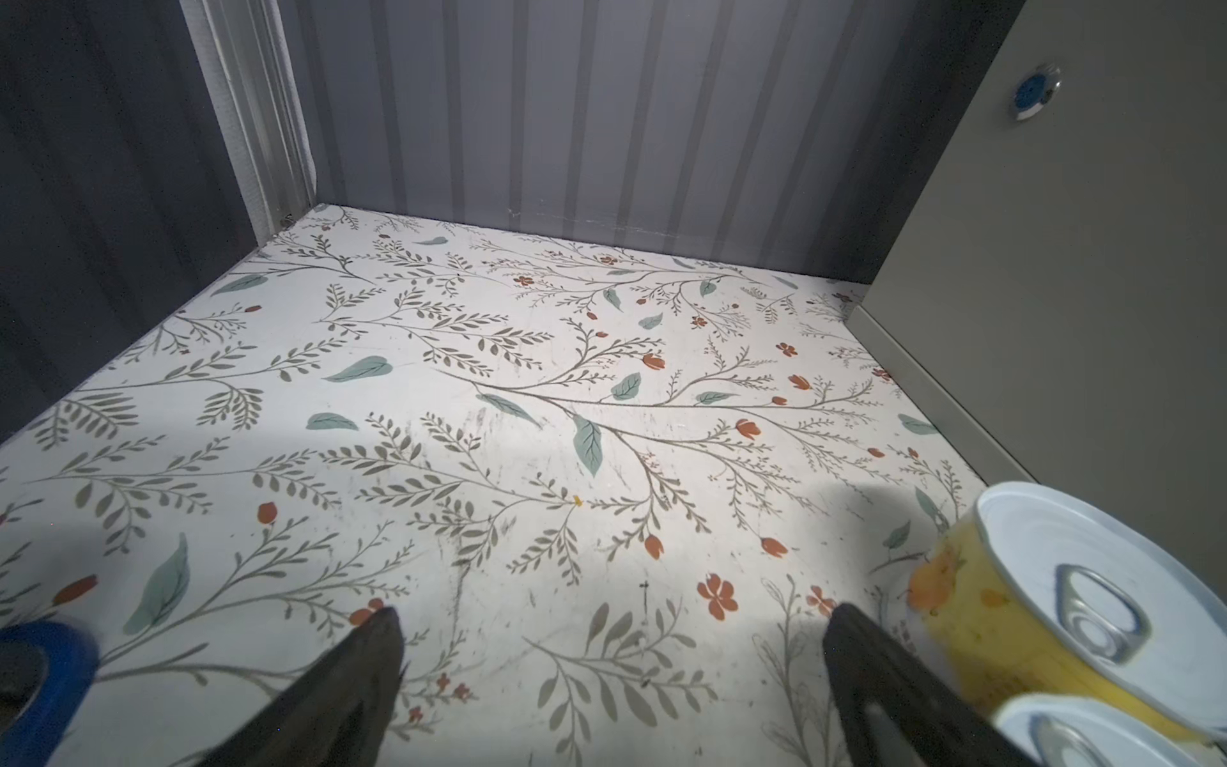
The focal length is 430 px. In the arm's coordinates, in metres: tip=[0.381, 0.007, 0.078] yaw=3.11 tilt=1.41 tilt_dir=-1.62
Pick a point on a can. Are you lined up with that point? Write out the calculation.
Can: at (1045, 603)
Going straight down, the gripper lands at: (579, 744)
Offset right in the picture ≈ 0.132 m
Offset up in the picture ≈ 0.020 m
Picture right, in the arm's axes = (cos(yaw), sin(yaw)) = (cos(3.11), sin(3.11)) = (-1.000, 0.032)
Picture up, in the arm's axes = (-sin(yaw), cos(yaw)) = (-0.032, -1.000)
Move = offset right × picture right + offset up × picture up = 0.132 × (-1.000, 0.032) + 0.020 × (-0.032, -1.000) = (-0.133, -0.016) m
Goal = tip + move = (0.381, 0.007) + (-0.133, -0.016) = (0.248, -0.009) m
Distance to move = √((-0.133)² + (-0.016)²) = 0.134 m
Lined up (within 0.02 m)? 0.134 ≥ 0.02, so no
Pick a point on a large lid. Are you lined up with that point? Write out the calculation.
Large lid: at (1118, 611)
Going straight down, the gripper lands at: (579, 744)
Offset right in the picture ≈ 0.156 m
Offset up in the picture ≈ 0.020 m
Picture right, in the arm's axes = (cos(yaw), sin(yaw)) = (cos(3.11), sin(3.11)) = (-1.000, 0.032)
Picture up, in the arm's axes = (-sin(yaw), cos(yaw)) = (-0.032, -1.000)
Move = offset right × picture right + offset up × picture up = 0.156 × (-1.000, 0.032) + 0.020 × (-0.032, -1.000) = (-0.157, -0.015) m
Goal = tip + move = (0.381, 0.007) + (-0.157, -0.015) = (0.224, -0.008) m
Distance to move = √((-0.157)² + (-0.015)²) = 0.158 m
Lined up (within 0.02 m)? 0.158 ≥ 0.02, so no
